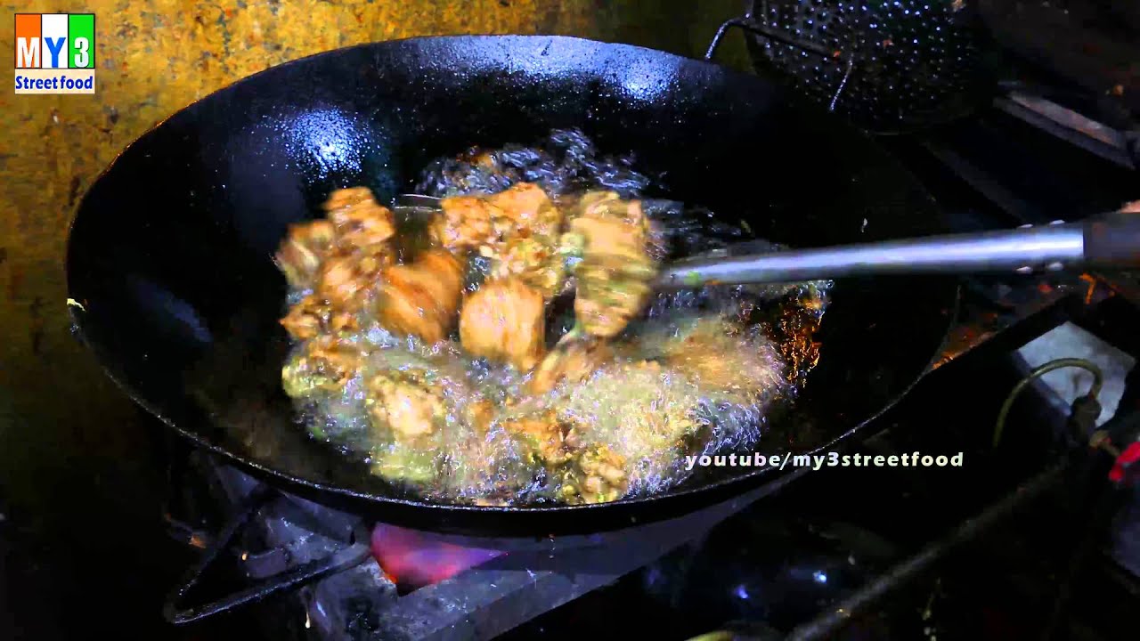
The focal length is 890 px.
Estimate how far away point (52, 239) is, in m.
0.600
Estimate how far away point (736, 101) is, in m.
0.586
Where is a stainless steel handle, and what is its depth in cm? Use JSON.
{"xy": [894, 256], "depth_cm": 40.4}
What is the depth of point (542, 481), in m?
0.449
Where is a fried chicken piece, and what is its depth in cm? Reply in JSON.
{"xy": [610, 263], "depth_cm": 53.0}
